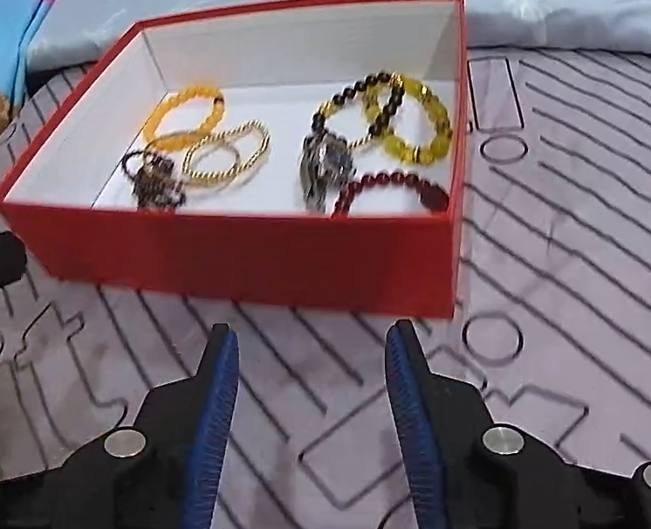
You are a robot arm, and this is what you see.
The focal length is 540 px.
Input: How far from the box at (238, 258) is pixel (513, 235), in m? No need to be exact.
Output: 0.13 metres
Input: whether the box at (238, 258) is farther from the viewer than pixel (23, 54)
Output: nope
Input: Pixel (83, 195) or pixel (513, 235): which one is farther away from the camera?
Output: pixel (83, 195)
Input: What's the depth to pixel (157, 369), in m? No need to be exact.
Output: 0.24 metres
Input: the depth at pixel (492, 338), in m? No need to be exact.
Output: 0.22 metres
Input: Tell me the distance from the camera to pixel (160, 277). I need it in m. No need to be exact.
Output: 0.25 metres
Input: Estimate the camera's range to pixel (571, 181). I need it in m. No need to be exact.
Output: 0.26 metres
Input: Work out how far pixel (160, 277) is from pixel (23, 54). I need it in m. No need to be exact.
Output: 0.35 metres
